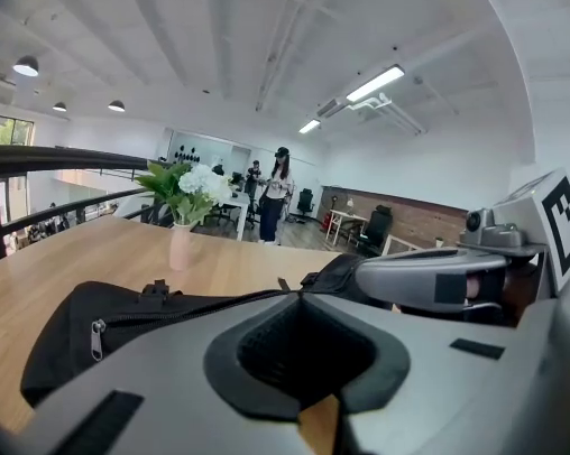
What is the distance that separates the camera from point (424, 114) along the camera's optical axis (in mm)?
2208

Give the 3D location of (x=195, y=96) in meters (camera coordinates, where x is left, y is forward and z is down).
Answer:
(2.881, 4.110, -4.016)

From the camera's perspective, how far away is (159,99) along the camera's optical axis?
12.250 ft

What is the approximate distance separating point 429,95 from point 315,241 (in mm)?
3637

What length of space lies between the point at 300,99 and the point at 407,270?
15.983ft

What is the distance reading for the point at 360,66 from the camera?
1956 millimetres

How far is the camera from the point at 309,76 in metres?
2.667

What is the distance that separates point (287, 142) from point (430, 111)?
4.264 metres

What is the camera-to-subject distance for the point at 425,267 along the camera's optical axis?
80 mm

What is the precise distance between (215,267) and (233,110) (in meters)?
5.903

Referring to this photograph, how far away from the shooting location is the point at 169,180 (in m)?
0.333

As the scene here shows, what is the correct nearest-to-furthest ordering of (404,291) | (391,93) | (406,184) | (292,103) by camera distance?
(404,291), (391,93), (406,184), (292,103)

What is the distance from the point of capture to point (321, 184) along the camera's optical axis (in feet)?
19.005

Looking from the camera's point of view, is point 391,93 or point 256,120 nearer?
point 391,93

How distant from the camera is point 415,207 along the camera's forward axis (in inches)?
102.55

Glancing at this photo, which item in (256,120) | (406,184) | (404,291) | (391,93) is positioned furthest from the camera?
(256,120)

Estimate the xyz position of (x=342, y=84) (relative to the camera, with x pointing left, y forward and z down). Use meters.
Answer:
(-1.136, 2.610, -2.882)

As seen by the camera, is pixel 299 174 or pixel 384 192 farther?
pixel 299 174

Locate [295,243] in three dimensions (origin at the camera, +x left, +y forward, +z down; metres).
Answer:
(-0.212, 3.390, 0.329)

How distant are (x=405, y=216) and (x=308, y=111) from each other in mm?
3829

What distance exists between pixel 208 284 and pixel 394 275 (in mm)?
426

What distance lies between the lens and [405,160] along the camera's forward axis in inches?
108.50
